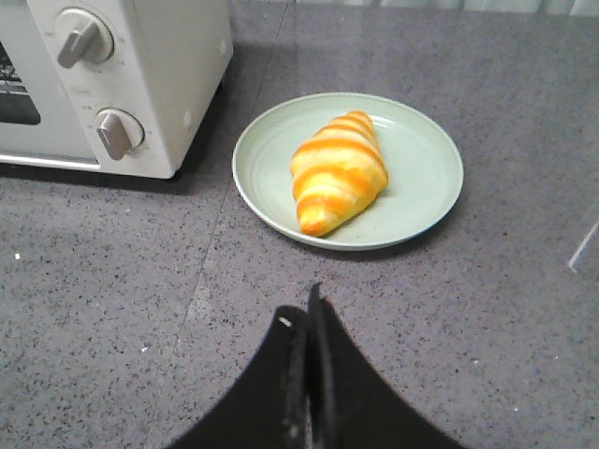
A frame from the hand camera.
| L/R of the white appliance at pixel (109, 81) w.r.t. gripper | Left |
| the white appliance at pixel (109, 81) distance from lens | 313 millimetres |
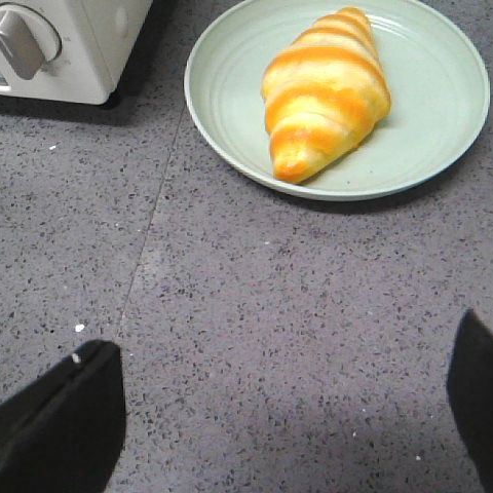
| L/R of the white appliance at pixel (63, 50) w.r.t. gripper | Left |
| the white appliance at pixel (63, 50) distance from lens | 285 millimetres |
